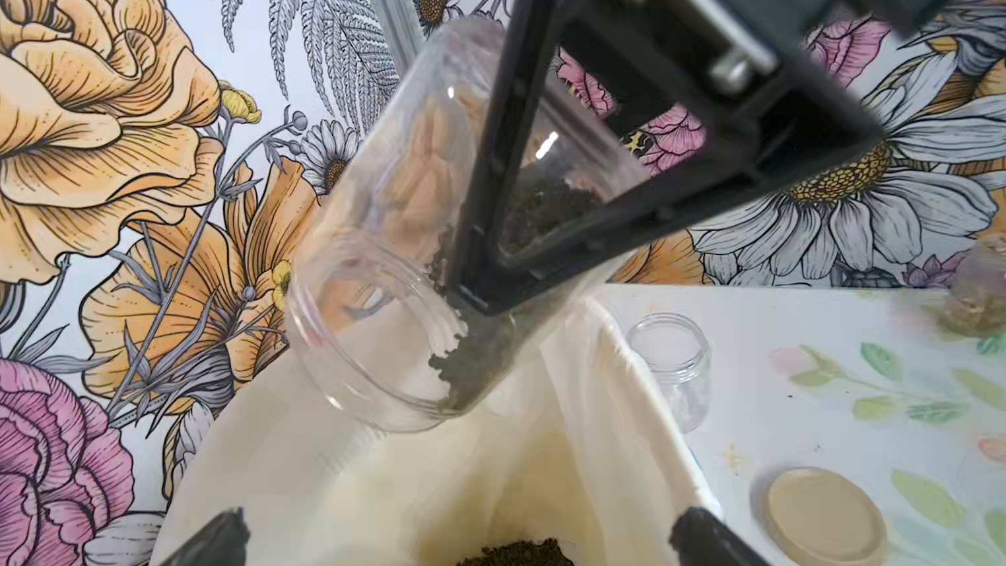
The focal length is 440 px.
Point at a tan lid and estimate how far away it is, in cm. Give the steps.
Position in the image: (826, 524)
Edges: (799, 563), (852, 483)
Apparent size = √((852 - 799)² + (563 - 483)²) = 96 px
Actual size ≈ 8.3 cm
Depth = focal length × actual size / apparent size = 440 × 8.3 / 96 = 38.0 cm
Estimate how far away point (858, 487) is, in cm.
38.4
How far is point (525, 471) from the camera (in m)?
0.366
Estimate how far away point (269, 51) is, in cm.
47.7
